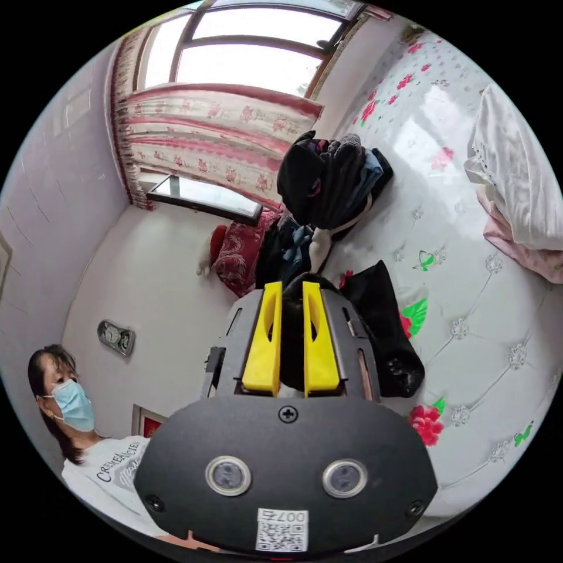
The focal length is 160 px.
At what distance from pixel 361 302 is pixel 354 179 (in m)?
0.46

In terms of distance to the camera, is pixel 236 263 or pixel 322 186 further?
pixel 236 263

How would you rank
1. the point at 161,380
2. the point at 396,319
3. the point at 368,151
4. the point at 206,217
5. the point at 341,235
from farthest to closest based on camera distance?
1. the point at 206,217
2. the point at 161,380
3. the point at 341,235
4. the point at 368,151
5. the point at 396,319

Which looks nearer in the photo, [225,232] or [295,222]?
[295,222]

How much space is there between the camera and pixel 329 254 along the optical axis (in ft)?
2.74

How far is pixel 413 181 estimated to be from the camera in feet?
1.18

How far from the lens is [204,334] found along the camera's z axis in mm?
1739

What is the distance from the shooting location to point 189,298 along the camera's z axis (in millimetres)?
1799

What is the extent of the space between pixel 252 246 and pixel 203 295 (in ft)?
2.81

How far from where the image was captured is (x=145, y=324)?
1.52m

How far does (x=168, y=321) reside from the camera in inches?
64.36

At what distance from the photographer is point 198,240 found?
6.617 ft

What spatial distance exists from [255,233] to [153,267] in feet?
4.63

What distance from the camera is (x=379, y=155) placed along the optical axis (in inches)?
19.37

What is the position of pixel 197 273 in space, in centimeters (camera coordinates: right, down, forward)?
(-99.1, -15.7, 181.2)

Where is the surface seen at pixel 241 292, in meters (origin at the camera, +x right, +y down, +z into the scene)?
(-0.457, 0.064, 1.879)

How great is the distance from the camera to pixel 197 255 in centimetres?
196.0

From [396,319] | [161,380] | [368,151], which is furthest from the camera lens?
[161,380]

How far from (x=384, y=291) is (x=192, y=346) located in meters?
1.92

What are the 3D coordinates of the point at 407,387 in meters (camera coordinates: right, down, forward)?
(0.256, 0.204, 0.235)

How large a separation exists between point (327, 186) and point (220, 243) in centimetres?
145.3

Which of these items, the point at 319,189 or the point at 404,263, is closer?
the point at 404,263

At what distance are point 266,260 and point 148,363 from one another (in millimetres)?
1821
